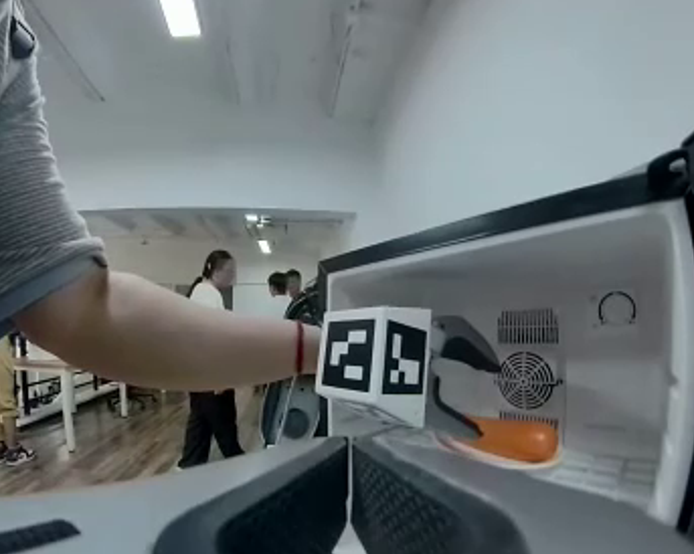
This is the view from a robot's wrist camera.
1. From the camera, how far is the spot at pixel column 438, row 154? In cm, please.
154.0 centimetres
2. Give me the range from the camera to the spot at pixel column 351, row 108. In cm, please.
256.5 centimetres
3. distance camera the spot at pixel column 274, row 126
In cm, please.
255.7 centimetres
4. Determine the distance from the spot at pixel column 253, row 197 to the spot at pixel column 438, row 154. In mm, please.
1544 millimetres
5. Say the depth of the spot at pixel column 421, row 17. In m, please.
1.641 metres
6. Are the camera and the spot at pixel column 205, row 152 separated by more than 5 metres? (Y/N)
N
